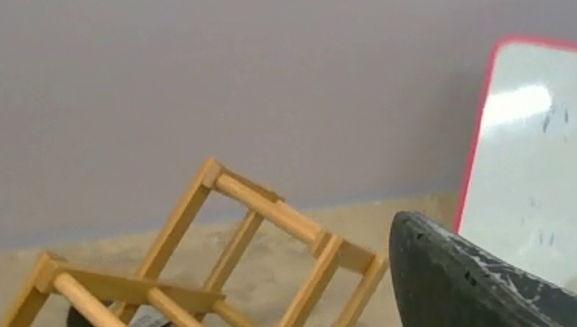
The distance from the camera to pixel column 398, row 80 is seventy-nine centimetres.
The distance from the camera to pixel column 278, row 222 is forty-nine centimetres.
In camera coordinates, pixel column 47, row 306 has a depth of sixty-nine centimetres.
From where the picture was taken, pixel column 503, row 273 is about eleven centimetres away.
Pixel column 562, row 184 appears at a camera distance of seventy centimetres.
The z-distance from the camera to pixel column 207, row 26 is sixty-seven centimetres.
In camera coordinates, pixel column 269, row 114 has a depth of seventy-six centimetres.
